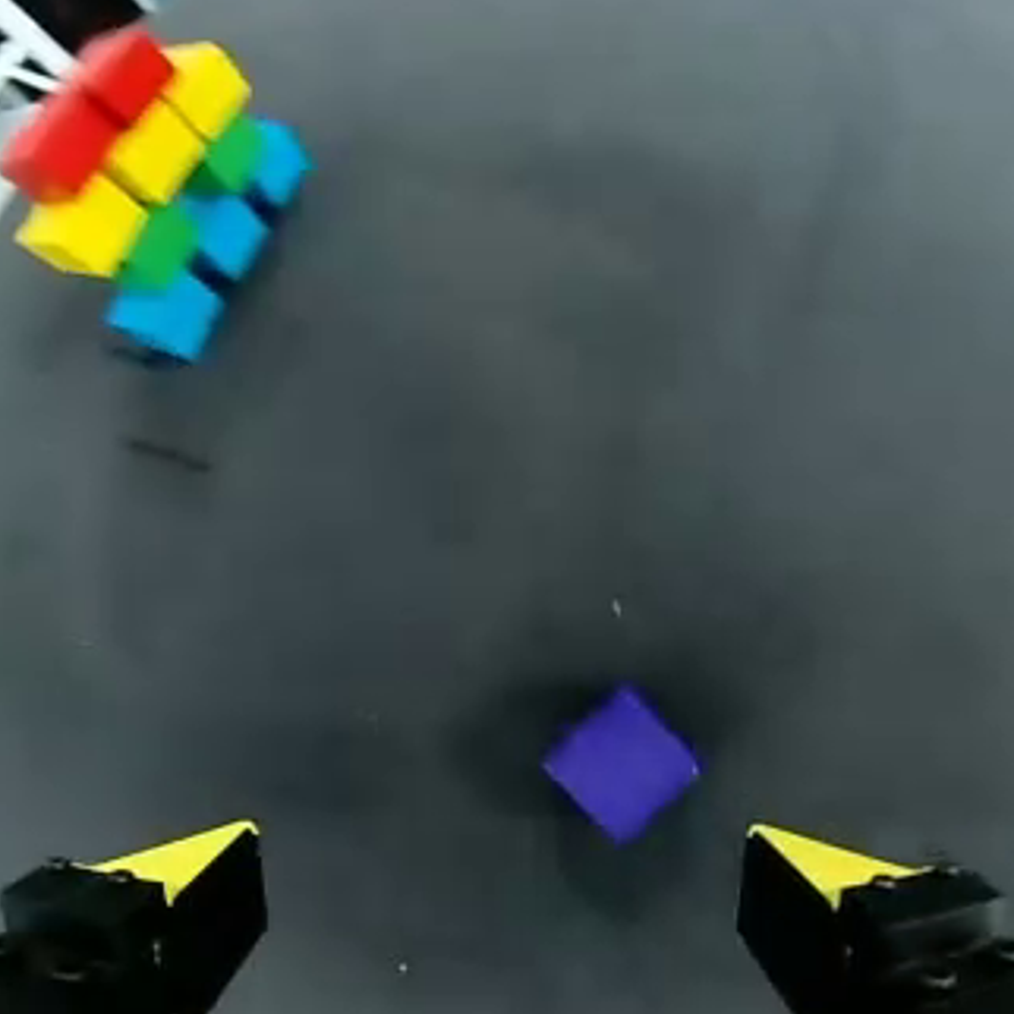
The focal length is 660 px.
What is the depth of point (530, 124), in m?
0.229
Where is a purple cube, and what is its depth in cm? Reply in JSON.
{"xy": [618, 763], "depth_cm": 16.3}
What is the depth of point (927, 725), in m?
0.172
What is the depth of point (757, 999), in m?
0.172
